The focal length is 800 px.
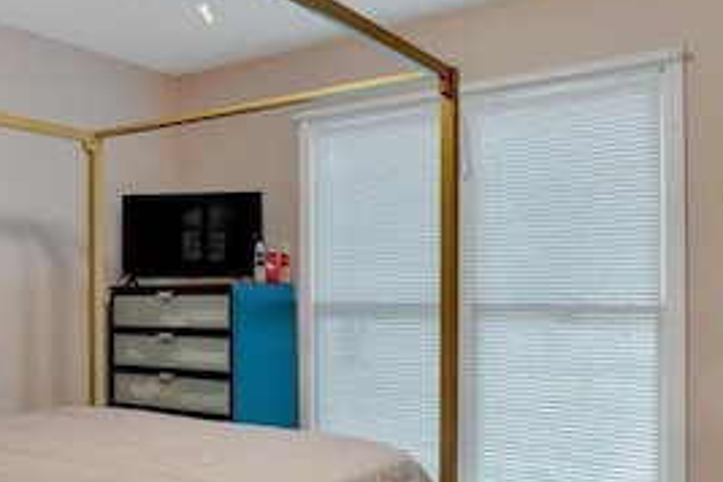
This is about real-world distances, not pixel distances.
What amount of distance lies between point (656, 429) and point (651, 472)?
0.17 m

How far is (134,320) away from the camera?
3.74 metres

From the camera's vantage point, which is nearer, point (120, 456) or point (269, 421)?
point (120, 456)

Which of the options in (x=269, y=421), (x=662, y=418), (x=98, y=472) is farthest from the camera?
(x=269, y=421)

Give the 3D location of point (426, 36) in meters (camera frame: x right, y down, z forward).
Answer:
(0.28, -0.92, 3.77)

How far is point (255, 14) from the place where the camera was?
11.8 feet

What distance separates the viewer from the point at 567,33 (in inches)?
134

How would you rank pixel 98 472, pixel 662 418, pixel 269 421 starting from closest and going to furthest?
pixel 98 472 < pixel 662 418 < pixel 269 421

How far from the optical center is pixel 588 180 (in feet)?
10.9

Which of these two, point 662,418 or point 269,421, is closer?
point 662,418

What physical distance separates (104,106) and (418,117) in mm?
1615

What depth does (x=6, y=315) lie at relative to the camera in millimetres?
3448

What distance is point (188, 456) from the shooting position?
1.90m

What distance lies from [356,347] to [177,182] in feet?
4.72

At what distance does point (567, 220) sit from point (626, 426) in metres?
0.85

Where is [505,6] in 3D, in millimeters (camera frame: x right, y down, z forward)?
(595, -986, 3563)

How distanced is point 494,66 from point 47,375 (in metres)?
2.47

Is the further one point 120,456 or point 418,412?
point 418,412

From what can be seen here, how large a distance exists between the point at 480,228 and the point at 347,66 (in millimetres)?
1093

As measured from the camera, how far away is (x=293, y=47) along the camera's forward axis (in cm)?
411

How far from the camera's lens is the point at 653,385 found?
315 cm

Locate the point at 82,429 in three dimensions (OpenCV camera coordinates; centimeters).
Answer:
(-84, 57, 230)

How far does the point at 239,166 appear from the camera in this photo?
167 inches
